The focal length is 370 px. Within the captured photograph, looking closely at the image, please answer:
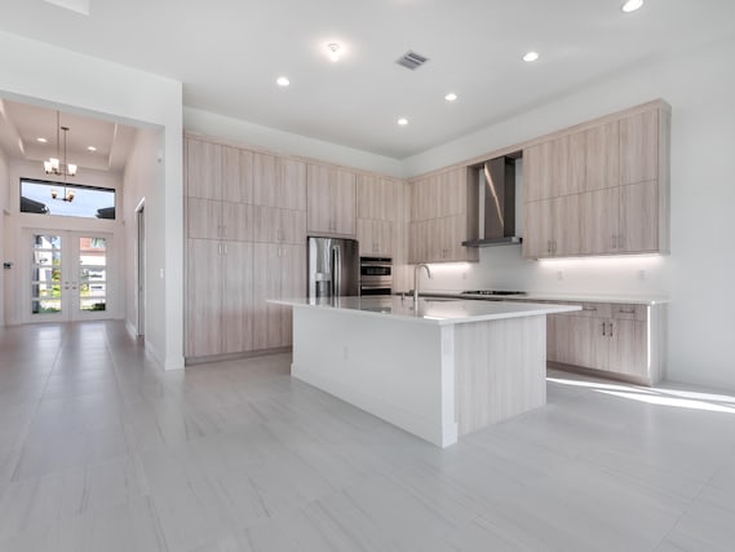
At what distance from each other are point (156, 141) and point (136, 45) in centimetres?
132

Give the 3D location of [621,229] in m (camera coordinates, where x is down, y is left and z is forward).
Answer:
(-0.49, -2.66, 3.88)

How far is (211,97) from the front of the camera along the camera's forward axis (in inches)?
184

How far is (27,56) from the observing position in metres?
3.48

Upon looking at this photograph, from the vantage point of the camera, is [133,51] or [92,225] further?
[92,225]

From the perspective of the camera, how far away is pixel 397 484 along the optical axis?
186 cm

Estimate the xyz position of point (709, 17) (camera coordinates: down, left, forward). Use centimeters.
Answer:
(-217, -288, 311)

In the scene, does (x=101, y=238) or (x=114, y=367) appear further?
(x=101, y=238)

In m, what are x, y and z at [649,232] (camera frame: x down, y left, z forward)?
(-0.44, -2.80, 3.68)

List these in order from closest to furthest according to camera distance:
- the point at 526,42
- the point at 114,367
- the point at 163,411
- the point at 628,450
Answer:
1. the point at 628,450
2. the point at 163,411
3. the point at 526,42
4. the point at 114,367

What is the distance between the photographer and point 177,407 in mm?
3002

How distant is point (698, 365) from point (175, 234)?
5.65 metres

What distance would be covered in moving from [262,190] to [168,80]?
157 cm

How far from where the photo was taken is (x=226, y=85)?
4.38 metres

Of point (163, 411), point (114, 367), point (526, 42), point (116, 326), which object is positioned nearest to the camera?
point (163, 411)

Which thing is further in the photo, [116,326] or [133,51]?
[116,326]

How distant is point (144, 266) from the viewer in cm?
662

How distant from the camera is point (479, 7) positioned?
2.99m

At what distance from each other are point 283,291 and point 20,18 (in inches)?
142

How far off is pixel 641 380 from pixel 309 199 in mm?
4488

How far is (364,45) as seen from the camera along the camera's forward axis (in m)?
3.53

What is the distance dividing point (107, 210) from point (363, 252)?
7.31 m

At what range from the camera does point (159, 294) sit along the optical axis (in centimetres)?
475
